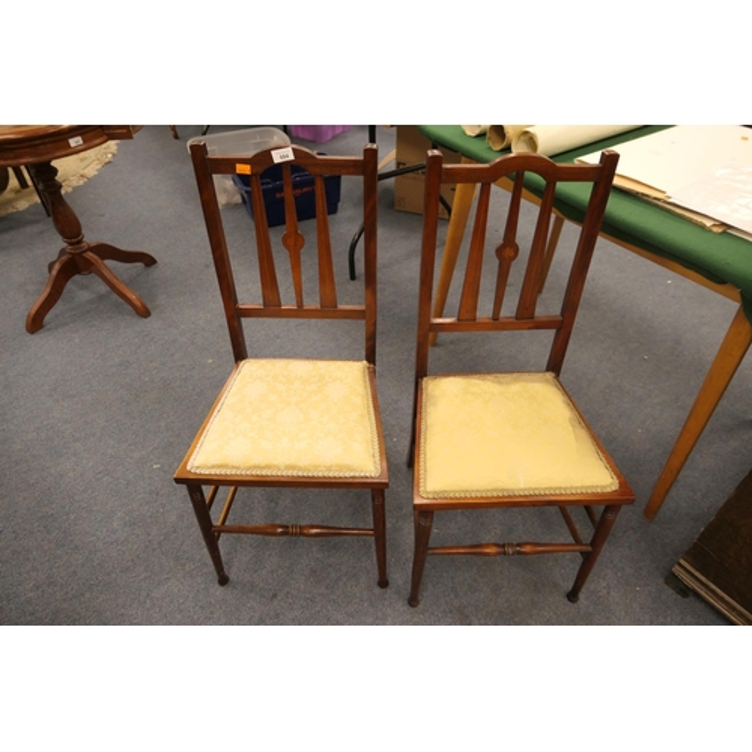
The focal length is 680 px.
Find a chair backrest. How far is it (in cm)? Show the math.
Location: (507, 250)
Edge pixels: (420, 376), (609, 151)
Apparent size = sqrt((609 - 420)^2 + (376 - 151)^2) = 294 px
True size: about 57.8 cm
Distance from the camera = focal length * true size / apparent size = 680 * 57.8 / 294 = 133.7 cm
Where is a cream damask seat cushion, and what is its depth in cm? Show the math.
Location: (506, 438)
Edge pixels: (423, 424), (602, 456)
Apparent size = sqrt((602 - 423)^2 + (456 - 424)^2) = 182 px
True size: about 35.4 cm
Distance from the camera = focal length * true size / apparent size = 680 * 35.4 / 182 = 132.3 cm
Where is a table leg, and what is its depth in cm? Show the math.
Location: (77, 253)
Edge pixels: (36, 164), (139, 315)
Apparent size = sqrt((139 - 36)^2 + (315 - 164)^2) = 183 px
True size: about 60.6 cm
Distance from the camera = focal length * true size / apparent size = 680 * 60.6 / 183 = 225.2 cm
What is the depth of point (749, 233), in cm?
127.2
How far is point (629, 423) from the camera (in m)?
1.884
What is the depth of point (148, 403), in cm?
195.0
